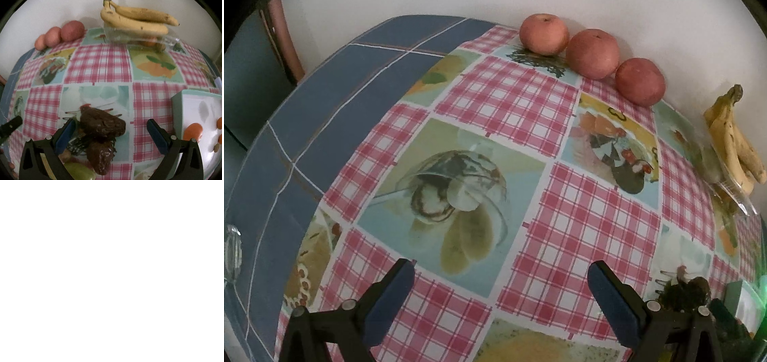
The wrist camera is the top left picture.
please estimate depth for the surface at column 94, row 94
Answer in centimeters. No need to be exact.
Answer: Somewhere near 13 centimeters.
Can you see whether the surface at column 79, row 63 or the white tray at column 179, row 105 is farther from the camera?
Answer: The surface at column 79, row 63, I'd say.
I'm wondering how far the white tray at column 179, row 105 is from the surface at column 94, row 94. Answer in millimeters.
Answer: That's roughly 128 millimeters.
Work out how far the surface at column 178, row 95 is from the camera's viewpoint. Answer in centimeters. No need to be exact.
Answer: It's roughly 9 centimeters from the lens.
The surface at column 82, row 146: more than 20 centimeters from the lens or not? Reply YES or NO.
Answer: NO.
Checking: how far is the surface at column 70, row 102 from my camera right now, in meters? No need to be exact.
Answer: Roughly 0.13 meters from the viewpoint.
